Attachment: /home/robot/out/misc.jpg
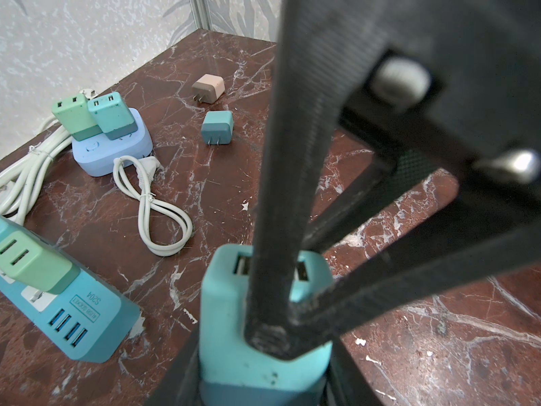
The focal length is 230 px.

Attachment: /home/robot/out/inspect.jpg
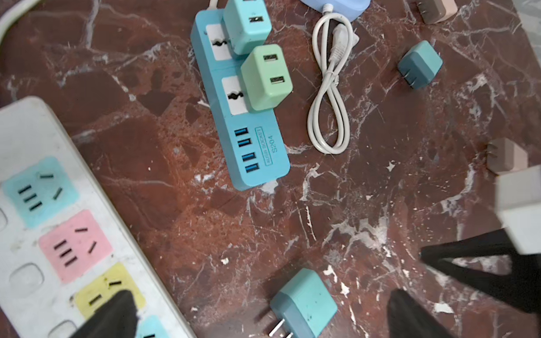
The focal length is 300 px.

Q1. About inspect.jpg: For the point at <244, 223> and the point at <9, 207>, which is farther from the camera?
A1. The point at <244, 223>.

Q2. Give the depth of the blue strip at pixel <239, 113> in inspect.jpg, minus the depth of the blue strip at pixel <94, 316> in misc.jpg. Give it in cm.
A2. 7.0 cm.

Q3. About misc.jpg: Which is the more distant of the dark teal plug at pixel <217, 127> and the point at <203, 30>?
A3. The point at <203, 30>.

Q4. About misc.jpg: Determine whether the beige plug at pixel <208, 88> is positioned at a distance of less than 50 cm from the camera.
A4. Yes.

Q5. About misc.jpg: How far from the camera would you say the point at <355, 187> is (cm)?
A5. 8.5 cm.

